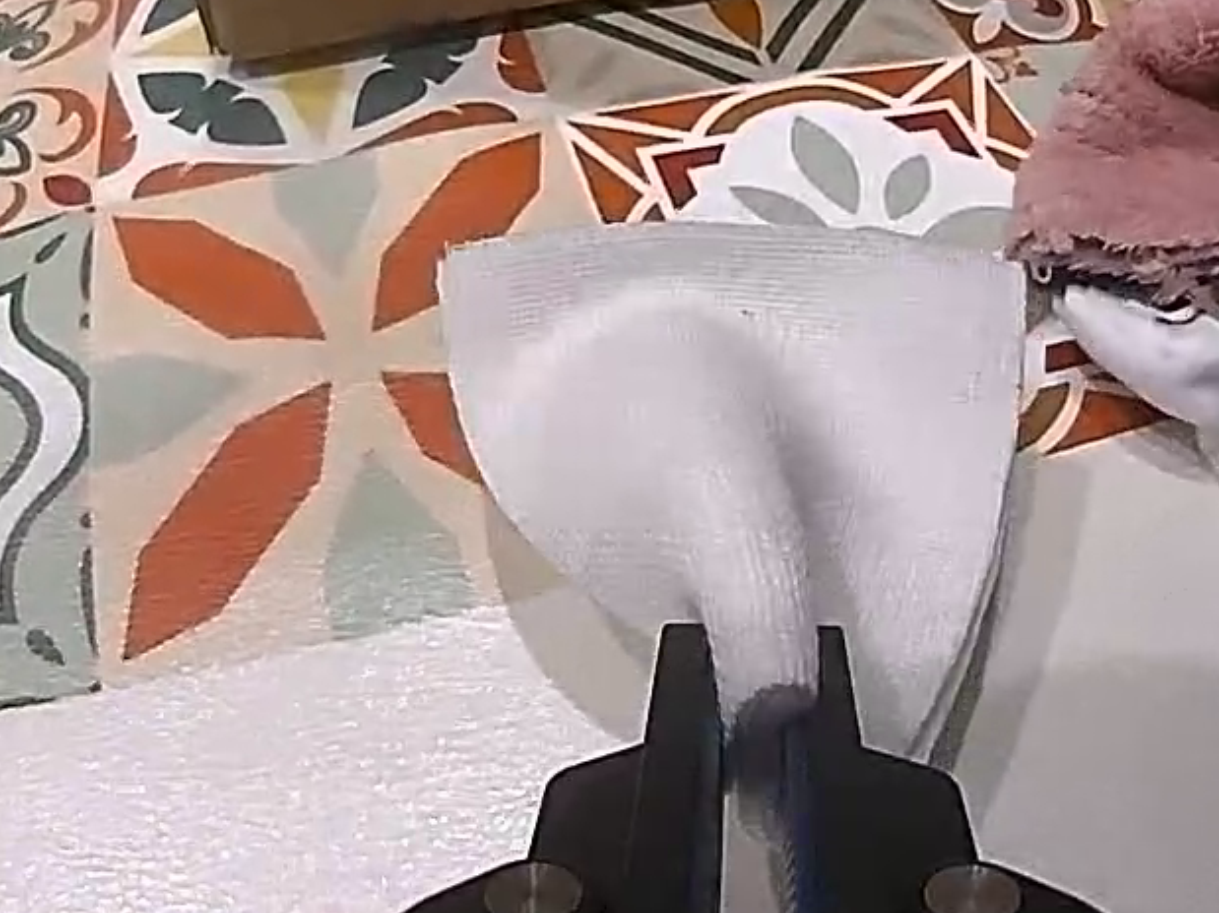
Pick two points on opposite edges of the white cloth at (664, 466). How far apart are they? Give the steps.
Physical span: about 6.5 cm
Edge pixels: (470, 444), (1004, 505)
Span in pixels = sqrt((1004 - 470)^2 + (505 - 444)^2) = 537 px
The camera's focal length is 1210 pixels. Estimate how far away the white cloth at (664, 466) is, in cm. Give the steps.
Distance from the camera = focal length * physical span / span in pixels = 1210 * 6.5 / 537 = 14.6 cm
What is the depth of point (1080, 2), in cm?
26.4
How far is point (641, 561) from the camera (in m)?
0.131
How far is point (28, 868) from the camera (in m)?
0.127
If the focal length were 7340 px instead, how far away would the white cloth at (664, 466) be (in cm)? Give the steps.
Distance from the camera = focal length * physical span / span in pixels = 7340 * 6.5 / 537 = 88.8 cm
